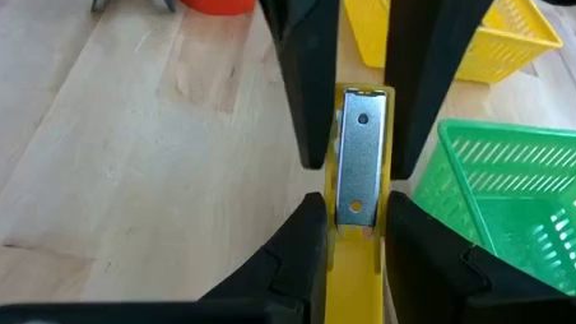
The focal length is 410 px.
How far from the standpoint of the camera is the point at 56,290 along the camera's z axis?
0.554ft

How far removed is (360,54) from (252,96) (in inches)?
3.83

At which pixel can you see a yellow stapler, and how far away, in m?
(353, 225), 0.101 m

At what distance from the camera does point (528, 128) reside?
21.6 centimetres

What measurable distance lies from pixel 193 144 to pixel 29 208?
0.076 metres

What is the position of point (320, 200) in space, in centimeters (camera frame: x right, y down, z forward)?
(0.8, 1.0, 10.4)

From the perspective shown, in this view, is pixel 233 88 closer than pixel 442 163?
No

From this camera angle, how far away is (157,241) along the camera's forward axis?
0.189 metres

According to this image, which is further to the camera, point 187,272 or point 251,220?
point 251,220

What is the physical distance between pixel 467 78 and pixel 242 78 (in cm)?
17.6

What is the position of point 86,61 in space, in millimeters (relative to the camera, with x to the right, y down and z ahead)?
(-109, -54, 233)

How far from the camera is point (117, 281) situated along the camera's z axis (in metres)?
0.176

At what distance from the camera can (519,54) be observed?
0.288 m

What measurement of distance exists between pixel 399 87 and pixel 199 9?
0.662ft

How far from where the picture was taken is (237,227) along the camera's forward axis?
0.203 meters

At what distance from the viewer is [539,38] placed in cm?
29.8

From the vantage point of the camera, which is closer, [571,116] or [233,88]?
[233,88]

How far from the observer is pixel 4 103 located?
20.7cm
